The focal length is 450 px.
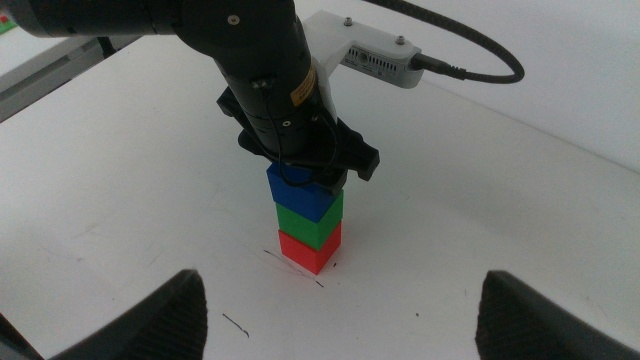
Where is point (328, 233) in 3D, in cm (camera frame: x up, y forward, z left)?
(-5.6, 46.7, -0.9)

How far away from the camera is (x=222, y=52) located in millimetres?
217

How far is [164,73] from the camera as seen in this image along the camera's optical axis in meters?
0.735

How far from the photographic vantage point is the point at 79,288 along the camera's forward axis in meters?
0.505

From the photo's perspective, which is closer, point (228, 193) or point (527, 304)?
point (527, 304)

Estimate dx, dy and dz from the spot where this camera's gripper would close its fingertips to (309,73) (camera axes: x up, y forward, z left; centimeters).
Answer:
(9.3, 14.3, 1.3)

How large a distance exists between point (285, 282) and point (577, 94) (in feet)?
1.442

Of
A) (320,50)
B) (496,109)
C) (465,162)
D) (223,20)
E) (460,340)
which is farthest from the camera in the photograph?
(496,109)

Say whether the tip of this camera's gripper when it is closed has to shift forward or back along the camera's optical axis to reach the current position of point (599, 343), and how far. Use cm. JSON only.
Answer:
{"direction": "back", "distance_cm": 3.7}

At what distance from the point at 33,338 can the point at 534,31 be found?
0.672 metres

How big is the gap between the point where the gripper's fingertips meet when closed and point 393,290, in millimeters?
397

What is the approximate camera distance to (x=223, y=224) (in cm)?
55.2

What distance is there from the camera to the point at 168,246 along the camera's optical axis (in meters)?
0.535

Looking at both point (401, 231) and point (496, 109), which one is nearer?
point (401, 231)

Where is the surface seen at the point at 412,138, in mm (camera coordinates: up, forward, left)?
(58, 642, -131)

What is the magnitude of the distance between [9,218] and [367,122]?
48.5 centimetres

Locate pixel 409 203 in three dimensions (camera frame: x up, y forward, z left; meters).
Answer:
(-0.031, 0.571, -0.113)

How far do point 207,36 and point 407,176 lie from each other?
1.406ft

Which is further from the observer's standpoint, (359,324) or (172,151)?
(172,151)

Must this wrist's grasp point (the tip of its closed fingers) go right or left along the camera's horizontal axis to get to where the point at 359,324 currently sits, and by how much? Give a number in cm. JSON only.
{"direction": "right", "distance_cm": 3.5}

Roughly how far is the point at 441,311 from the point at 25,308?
449 mm

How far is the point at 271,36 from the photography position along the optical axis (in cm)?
21.5

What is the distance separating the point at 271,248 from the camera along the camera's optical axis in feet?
1.742

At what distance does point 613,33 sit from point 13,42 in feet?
2.856

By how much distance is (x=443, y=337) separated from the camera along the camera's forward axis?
0.466 m

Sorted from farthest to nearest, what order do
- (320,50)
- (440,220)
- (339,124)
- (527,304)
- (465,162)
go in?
(465,162) > (440,220) > (339,124) > (320,50) > (527,304)

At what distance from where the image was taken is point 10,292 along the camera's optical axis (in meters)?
0.503
